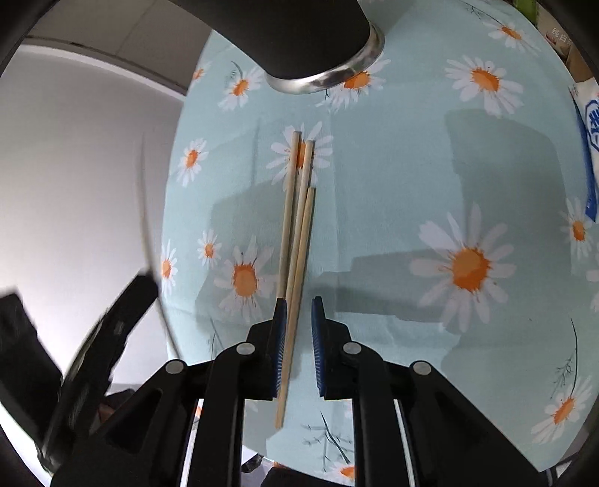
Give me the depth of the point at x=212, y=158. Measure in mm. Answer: roughly 211 mm
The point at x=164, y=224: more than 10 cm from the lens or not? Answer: yes
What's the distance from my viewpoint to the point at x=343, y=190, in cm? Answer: roughly 13.9 cm
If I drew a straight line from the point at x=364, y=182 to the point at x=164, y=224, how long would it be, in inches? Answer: roughly 9.5 in
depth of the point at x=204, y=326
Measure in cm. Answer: roughly 20.3 cm
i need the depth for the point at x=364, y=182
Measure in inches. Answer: roughly 5.2 in
